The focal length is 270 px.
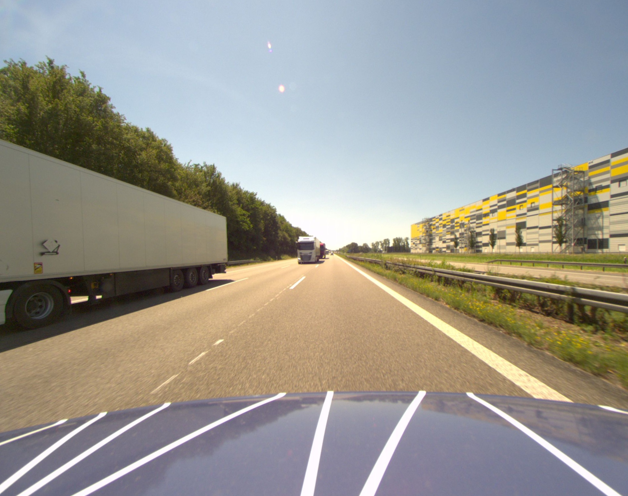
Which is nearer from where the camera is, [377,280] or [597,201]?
[377,280]

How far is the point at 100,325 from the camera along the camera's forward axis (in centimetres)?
711

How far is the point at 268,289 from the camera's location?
12688 millimetres

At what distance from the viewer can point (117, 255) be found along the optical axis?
8.77 m

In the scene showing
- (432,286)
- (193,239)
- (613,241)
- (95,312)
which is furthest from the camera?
(613,241)

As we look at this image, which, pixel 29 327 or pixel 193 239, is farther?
pixel 193 239

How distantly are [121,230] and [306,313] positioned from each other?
6.51 metres

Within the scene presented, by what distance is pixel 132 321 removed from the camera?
24.4 ft

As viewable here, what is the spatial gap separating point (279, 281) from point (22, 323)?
10.7m

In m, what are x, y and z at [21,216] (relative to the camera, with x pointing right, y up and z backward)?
(-6.20, 0.65, -6.22)

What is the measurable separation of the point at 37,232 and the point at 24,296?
1.43 meters

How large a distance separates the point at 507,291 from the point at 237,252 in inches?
1812

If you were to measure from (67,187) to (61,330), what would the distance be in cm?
351

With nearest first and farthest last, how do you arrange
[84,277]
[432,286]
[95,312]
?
[84,277], [95,312], [432,286]

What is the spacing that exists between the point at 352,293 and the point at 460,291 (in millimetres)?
3995

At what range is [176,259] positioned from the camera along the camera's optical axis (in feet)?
39.3

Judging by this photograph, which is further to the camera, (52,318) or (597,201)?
(597,201)

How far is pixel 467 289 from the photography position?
1060 centimetres

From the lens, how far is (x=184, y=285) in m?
12.6

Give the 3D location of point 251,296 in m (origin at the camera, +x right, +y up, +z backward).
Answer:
(-2.41, -1.92, -10.71)

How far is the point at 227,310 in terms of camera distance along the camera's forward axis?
27.4 feet

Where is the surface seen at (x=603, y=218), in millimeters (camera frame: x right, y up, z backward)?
(82696, 8380, -72517)

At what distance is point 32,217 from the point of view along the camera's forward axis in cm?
645
